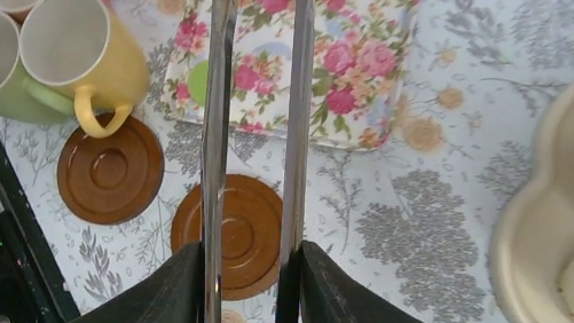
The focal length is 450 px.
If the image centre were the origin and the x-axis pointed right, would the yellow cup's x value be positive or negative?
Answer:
Negative
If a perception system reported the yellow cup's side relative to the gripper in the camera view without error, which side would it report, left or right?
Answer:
Left
